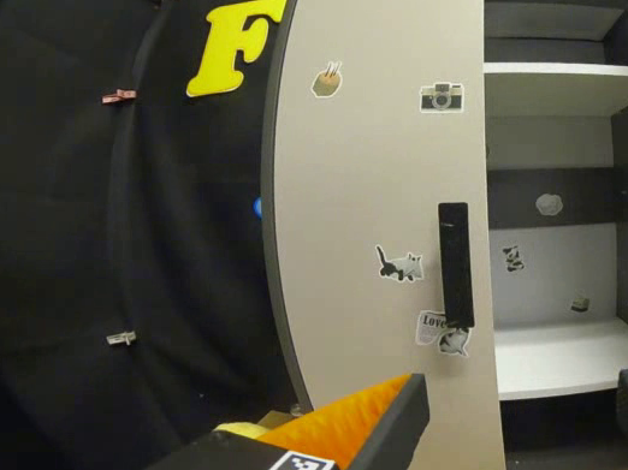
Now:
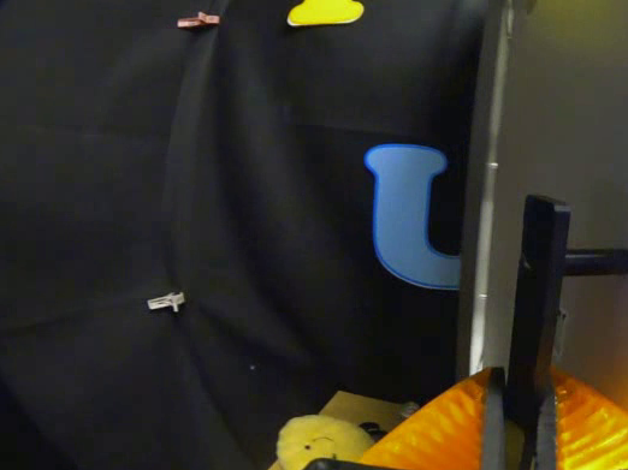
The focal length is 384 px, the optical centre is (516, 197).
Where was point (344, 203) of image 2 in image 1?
[244, 250]
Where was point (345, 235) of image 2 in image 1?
[250, 266]
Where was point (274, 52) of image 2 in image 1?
[179, 120]
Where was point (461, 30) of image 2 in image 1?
hidden
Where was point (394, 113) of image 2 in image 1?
hidden
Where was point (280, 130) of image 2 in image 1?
[193, 188]
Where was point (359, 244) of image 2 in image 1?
[259, 284]
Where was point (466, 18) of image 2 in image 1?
hidden
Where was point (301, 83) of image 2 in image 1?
[204, 149]
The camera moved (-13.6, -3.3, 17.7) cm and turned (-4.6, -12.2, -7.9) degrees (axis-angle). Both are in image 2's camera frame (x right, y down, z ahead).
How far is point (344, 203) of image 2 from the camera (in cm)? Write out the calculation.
Same point in image 1: (244, 250)
Lens distortion: too large to triangulate
Depth by eye: about 60.5 cm
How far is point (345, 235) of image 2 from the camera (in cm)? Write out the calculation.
Same point in image 1: (250, 266)
Lens distortion: too large to triangulate
Depth by eye: about 60.9 cm
